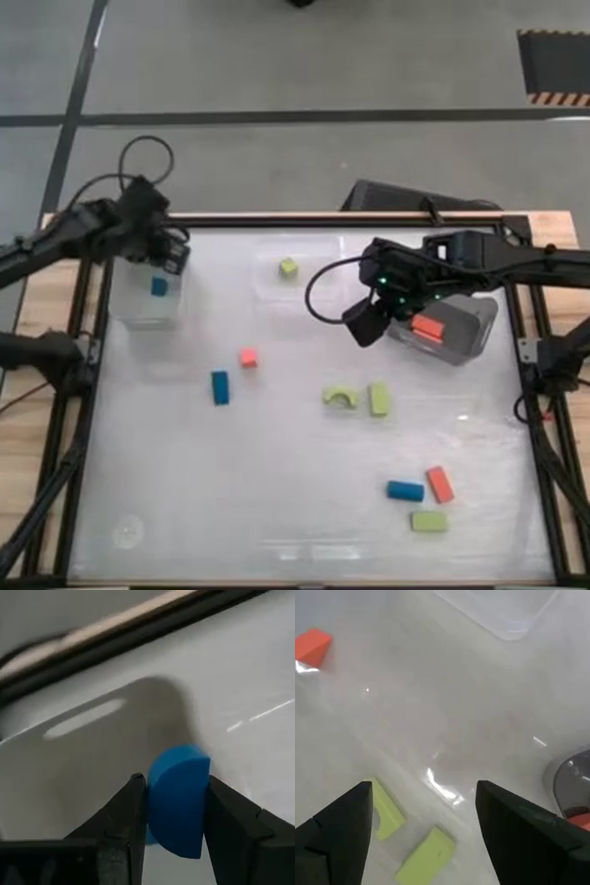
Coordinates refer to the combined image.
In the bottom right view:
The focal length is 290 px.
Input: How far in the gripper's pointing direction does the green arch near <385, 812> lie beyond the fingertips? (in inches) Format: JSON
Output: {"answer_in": 6.0}
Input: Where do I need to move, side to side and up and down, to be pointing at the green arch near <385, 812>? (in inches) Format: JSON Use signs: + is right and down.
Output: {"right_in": -1.1, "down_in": 4.1}
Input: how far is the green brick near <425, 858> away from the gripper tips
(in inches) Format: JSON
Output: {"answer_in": 7.6}
